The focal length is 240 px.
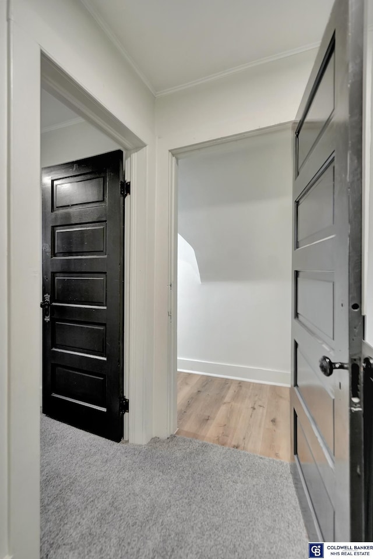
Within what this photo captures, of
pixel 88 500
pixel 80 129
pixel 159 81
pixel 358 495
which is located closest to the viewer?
pixel 358 495

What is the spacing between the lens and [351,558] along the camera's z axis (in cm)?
71

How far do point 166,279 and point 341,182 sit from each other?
1.27 meters

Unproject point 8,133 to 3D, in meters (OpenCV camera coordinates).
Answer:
(-0.65, -0.54, 0.87)

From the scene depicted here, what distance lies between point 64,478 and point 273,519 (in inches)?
46.4

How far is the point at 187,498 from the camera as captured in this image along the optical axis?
1.27m

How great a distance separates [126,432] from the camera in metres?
1.73

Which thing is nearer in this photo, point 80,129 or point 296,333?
point 296,333

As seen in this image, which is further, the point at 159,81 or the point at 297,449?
the point at 159,81

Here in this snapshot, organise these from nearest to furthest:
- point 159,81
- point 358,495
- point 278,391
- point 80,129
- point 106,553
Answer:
point 358,495
point 106,553
point 159,81
point 80,129
point 278,391

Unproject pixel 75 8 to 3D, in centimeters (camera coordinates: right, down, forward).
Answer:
(-54, -132, 114)

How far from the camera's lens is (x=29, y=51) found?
0.92 metres

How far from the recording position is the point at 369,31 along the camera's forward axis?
46.5 inches

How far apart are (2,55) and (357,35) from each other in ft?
3.80

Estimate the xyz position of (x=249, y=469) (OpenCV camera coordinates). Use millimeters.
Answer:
(398, 1195, 1484)

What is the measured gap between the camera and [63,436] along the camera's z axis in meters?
1.76

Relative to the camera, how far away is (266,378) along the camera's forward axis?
2.72 m

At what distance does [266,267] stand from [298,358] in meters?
1.54

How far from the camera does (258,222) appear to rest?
8.73 ft

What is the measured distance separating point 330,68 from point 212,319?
99.3 inches

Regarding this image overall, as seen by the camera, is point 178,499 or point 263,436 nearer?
point 178,499

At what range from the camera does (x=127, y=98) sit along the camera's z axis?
4.93 feet

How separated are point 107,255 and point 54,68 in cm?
103
